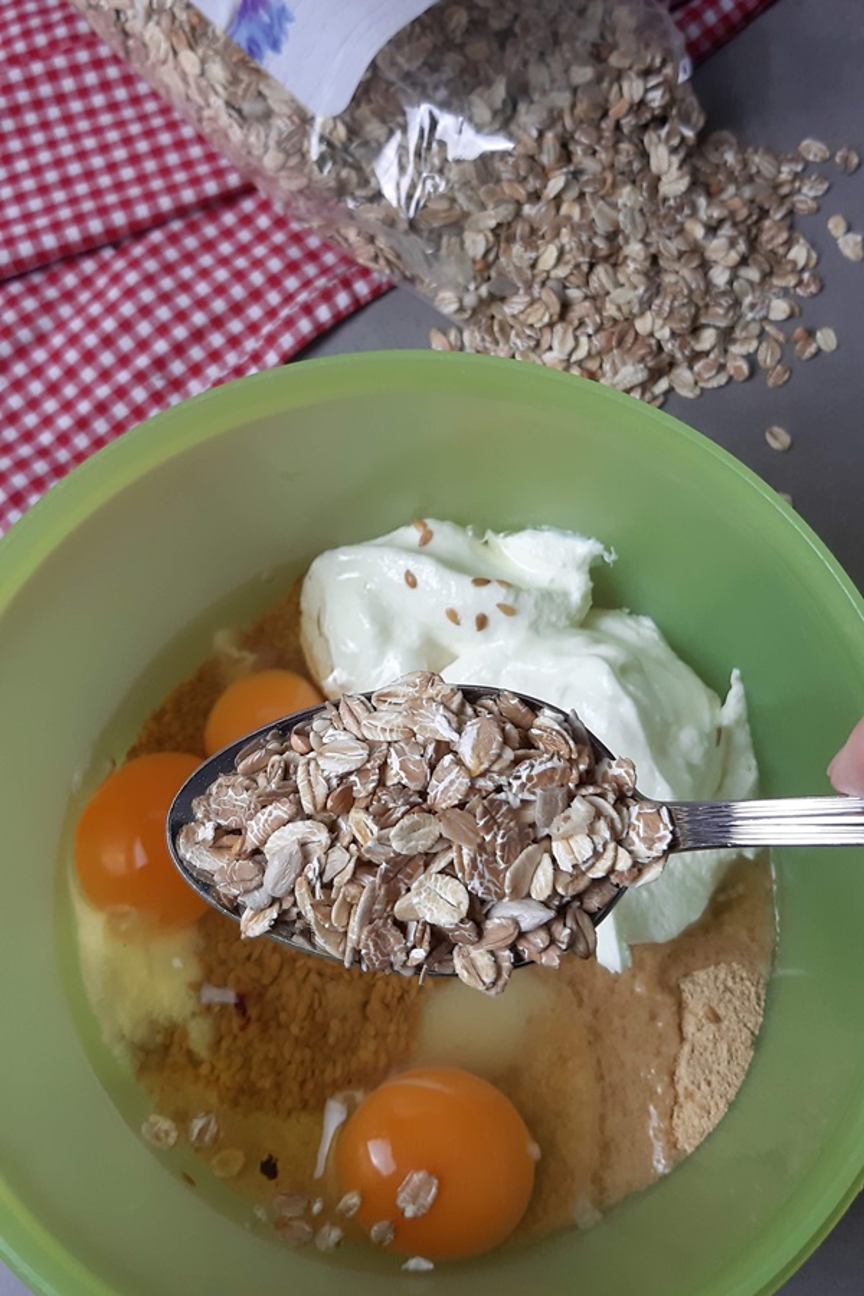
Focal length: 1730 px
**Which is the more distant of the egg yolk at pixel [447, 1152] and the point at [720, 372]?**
The point at [720, 372]

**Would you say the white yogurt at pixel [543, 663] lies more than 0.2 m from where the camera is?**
Yes

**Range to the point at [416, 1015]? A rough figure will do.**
About 0.37 m

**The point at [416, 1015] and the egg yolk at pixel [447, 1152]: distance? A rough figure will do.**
About 0.03 m

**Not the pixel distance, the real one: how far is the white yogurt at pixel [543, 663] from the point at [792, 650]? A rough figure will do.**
About 0.05 m

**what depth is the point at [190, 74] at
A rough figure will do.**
About 0.40 m

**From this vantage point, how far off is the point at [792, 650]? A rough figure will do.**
About 0.36 m

